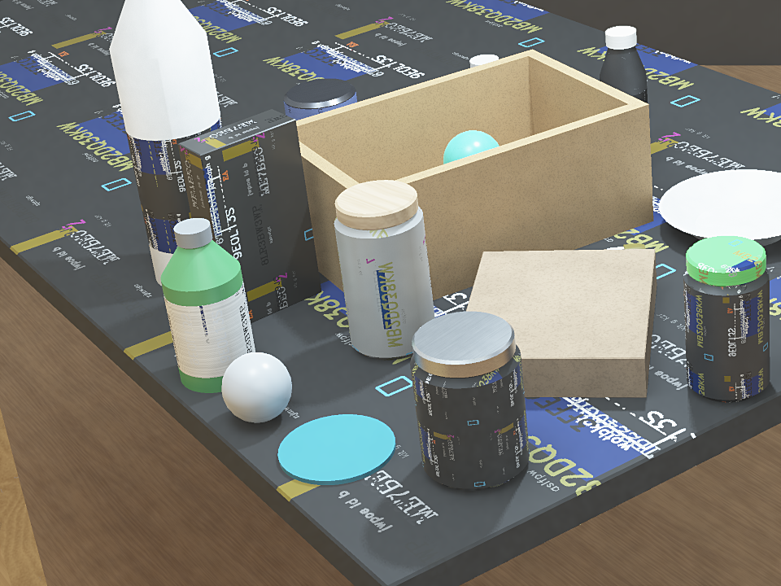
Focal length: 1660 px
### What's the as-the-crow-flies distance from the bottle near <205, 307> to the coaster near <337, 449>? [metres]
around 0.17 m

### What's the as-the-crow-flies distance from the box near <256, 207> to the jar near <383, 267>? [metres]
around 0.16 m

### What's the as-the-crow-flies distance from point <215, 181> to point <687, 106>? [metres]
around 0.63 m

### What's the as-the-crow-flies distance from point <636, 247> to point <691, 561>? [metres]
around 0.83 m

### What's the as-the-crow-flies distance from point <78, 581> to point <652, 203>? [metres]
around 1.14 m

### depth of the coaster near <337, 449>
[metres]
around 1.29 m

